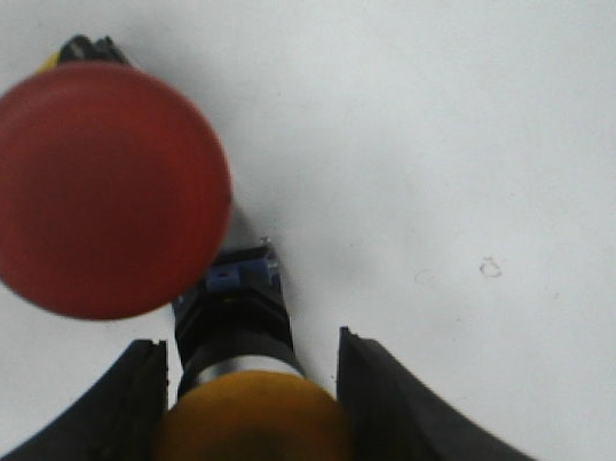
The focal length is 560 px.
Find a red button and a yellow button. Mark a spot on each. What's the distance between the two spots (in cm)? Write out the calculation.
Red button: pixel (95, 189), depth ≈ 7.9 cm
Yellow button: pixel (252, 459), depth ≈ 9.9 cm
Gap across the image ≈ 5.0 cm
Depth gap = 9.9 - 7.9 = 2.0 cm
Straight-line distance = √(gap across the image² + depth gap²) = √(5.0² + 2.0²) = 5.4 cm
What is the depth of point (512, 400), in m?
0.21
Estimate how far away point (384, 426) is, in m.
0.10
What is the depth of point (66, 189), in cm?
7.8
